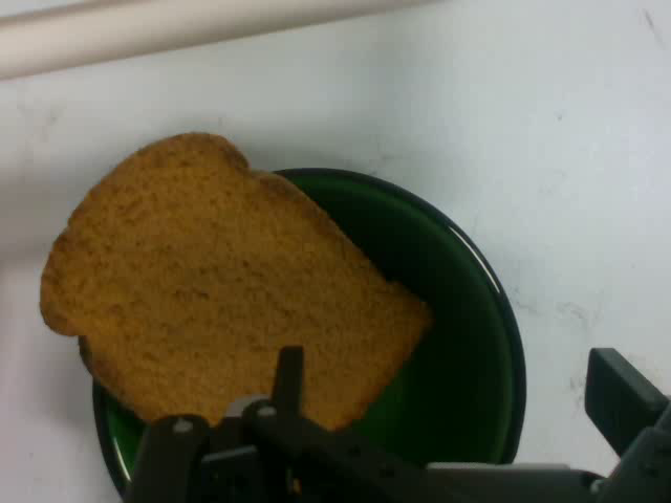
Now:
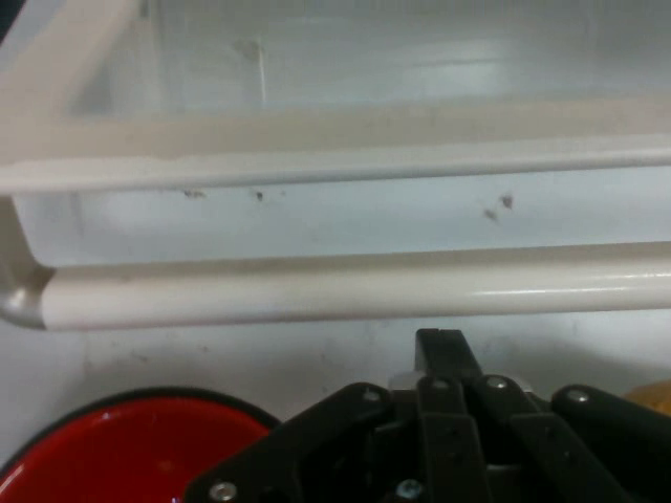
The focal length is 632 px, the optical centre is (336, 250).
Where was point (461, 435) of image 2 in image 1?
on the gripper
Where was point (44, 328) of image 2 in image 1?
out of view
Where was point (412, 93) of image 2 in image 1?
out of view
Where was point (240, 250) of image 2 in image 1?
out of view
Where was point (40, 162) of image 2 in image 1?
out of view
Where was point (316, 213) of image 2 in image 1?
out of view
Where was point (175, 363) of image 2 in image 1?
out of view
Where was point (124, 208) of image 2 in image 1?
out of view
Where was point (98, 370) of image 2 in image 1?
out of view
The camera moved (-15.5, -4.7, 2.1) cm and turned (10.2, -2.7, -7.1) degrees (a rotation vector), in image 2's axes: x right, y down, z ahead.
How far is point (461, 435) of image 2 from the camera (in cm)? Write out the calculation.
Same point in image 1: it moves with the camera, so can't triangulate
Estimated depth ≈ 10.9 cm
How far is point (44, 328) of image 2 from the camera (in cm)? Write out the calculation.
Same point in image 1: out of view, so can't triangulate
Estimated depth ≈ 20.4 cm
